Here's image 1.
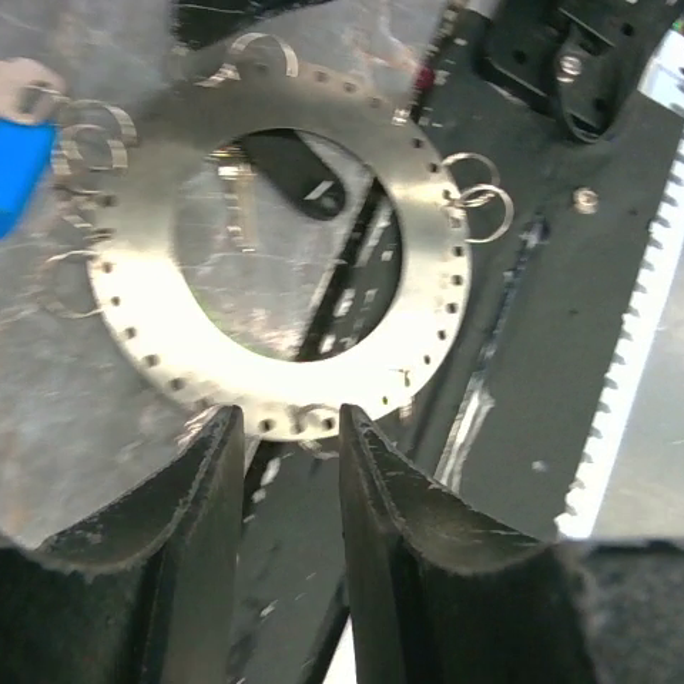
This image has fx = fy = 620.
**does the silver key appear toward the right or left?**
Left.

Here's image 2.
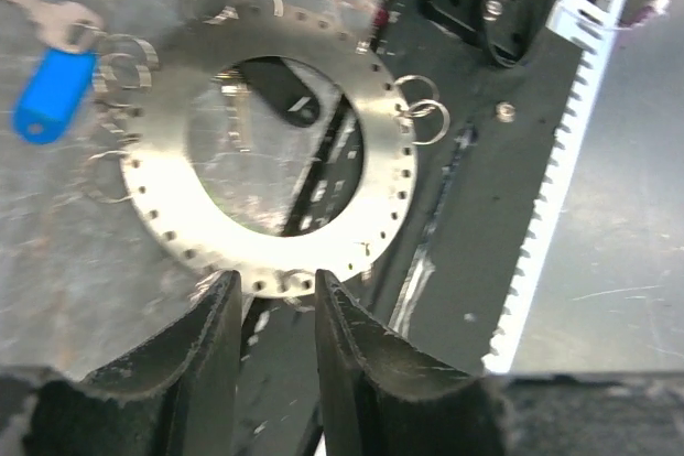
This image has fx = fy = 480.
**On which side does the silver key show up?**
Left.

